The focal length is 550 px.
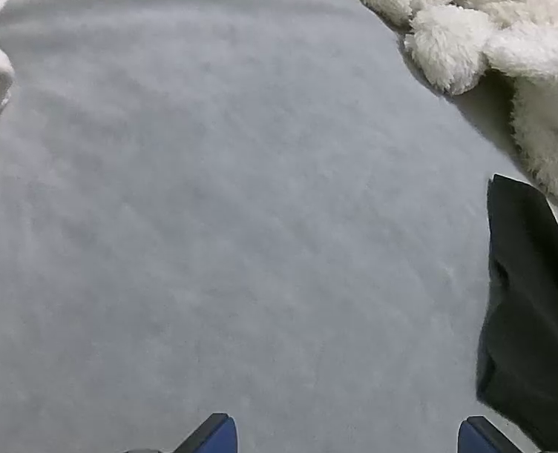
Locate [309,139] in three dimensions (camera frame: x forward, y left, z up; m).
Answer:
(0.284, -0.015, 0.045)

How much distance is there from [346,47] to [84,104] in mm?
190

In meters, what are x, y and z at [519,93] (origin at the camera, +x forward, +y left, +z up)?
(0.382, -0.176, 0.105)

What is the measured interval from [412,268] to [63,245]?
163 mm

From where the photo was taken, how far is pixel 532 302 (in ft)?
0.89

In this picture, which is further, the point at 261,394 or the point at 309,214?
the point at 309,214

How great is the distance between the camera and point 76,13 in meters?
0.26

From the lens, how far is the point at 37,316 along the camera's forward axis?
172mm

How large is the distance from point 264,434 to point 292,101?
0.18 meters

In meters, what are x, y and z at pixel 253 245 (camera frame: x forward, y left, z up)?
(0.229, 0.011, -0.008)

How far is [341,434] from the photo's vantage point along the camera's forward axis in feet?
0.65

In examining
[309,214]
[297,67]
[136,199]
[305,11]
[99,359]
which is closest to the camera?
[99,359]

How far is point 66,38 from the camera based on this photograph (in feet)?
0.81

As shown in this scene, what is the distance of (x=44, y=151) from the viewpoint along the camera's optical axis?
0.21 m

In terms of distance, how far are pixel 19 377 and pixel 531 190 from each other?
12.22 inches

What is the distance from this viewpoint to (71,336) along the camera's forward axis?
17.4cm

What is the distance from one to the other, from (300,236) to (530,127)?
0.23m

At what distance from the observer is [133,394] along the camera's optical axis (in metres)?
0.17

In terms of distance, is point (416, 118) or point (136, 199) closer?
point (136, 199)

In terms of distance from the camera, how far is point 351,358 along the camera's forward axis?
0.22 metres

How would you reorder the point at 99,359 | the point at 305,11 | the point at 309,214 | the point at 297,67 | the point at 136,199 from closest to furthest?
the point at 99,359 < the point at 136,199 < the point at 309,214 < the point at 297,67 < the point at 305,11

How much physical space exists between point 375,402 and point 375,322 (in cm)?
3.7

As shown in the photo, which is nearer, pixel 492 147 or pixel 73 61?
pixel 73 61
